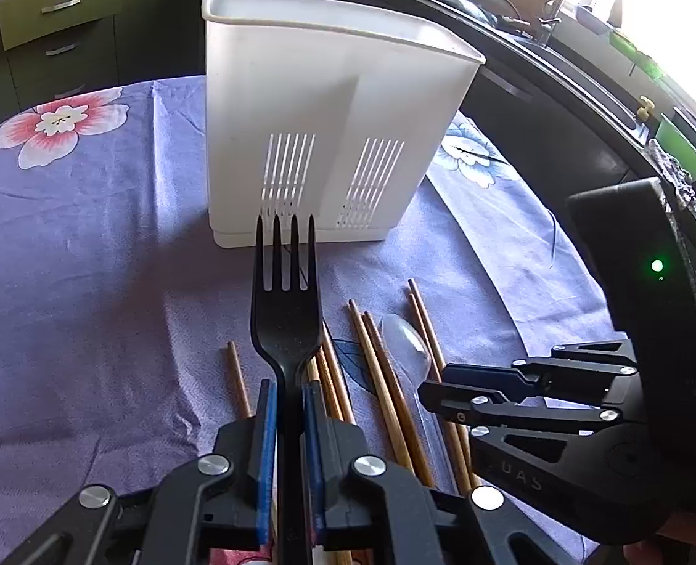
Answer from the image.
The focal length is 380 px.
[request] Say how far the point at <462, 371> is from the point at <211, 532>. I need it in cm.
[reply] approx 17.2 cm
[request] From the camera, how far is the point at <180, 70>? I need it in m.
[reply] Looks like 1.503 m.
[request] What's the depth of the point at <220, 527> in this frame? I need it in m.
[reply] I'd estimate 0.060 m.
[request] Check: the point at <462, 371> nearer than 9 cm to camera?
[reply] no
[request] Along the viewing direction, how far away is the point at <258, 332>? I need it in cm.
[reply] The depth is 12.8 cm.
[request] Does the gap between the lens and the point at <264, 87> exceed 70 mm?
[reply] yes
